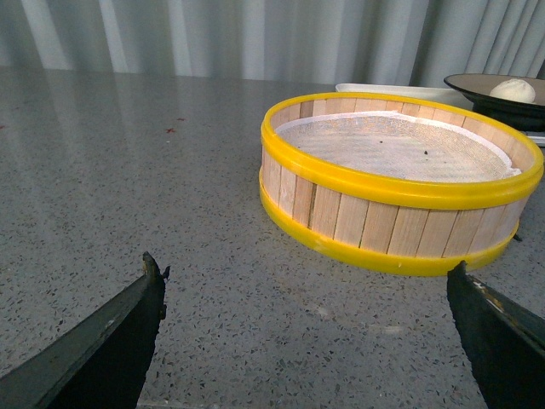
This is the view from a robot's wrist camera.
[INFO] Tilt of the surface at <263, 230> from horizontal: 0°
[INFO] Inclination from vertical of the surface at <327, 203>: 2°
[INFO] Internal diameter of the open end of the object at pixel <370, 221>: 21.3 cm
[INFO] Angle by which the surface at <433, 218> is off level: 89°
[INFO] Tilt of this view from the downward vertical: 59°
